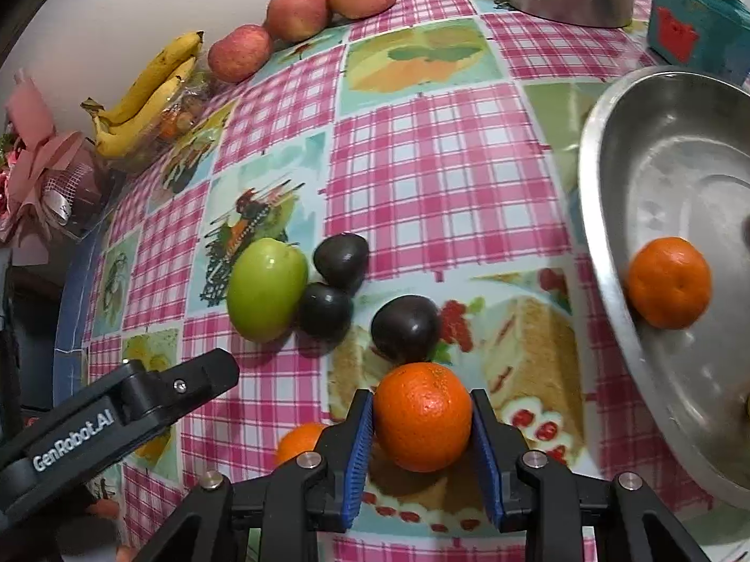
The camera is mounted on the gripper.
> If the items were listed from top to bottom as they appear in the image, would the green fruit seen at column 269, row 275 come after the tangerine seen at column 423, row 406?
no
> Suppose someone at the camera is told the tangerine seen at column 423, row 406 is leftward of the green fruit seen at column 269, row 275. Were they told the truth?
no
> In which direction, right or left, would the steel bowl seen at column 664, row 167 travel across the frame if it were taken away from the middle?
right
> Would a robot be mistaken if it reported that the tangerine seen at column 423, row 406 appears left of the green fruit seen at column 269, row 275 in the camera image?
yes
